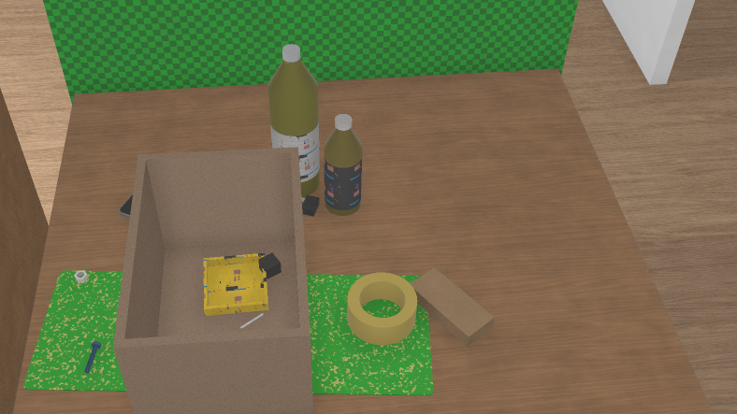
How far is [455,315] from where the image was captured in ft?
4.651

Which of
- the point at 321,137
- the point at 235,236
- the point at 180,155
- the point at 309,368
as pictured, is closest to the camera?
the point at 309,368

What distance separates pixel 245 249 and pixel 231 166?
19.3 centimetres

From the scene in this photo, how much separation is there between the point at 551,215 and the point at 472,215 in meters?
0.149

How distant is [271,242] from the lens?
61.23 inches

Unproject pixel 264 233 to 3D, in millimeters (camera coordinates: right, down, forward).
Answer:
(-186, 47, 1536)

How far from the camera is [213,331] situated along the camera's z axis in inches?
55.77

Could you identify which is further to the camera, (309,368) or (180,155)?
(180,155)

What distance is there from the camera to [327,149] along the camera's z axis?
151.8cm

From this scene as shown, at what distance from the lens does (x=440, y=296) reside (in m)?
1.444

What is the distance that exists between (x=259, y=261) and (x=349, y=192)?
0.696ft

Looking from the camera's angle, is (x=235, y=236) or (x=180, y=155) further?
(x=235, y=236)

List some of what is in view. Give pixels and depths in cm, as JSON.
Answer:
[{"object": "bottle", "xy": [342, 168], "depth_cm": 152.5}, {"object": "box", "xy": [452, 306], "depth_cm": 142.9}]

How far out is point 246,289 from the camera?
1.476 m

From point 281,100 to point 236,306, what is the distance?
14.12 inches

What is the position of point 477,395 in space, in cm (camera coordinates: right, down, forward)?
(17.0, 29.5, 134.9)

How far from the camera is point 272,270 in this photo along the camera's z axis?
1485 mm

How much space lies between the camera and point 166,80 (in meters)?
1.848
